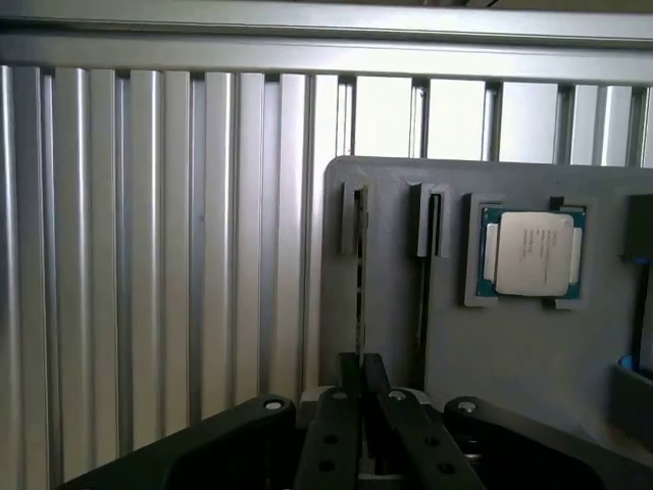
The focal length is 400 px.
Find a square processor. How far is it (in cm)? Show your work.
Location: (532, 249)
Edges: (480, 251), (581, 255)
Size in the image = √((581 - 480)² + (255 - 251)²) = 101 px
Physical size ≈ 5.1 cm
Depth = focal length · physical size / size in the image = 400 · 5.1 / 101 = 20.2 cm
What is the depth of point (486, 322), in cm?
21.3
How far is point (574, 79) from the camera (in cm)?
21.3
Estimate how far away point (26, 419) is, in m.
0.223
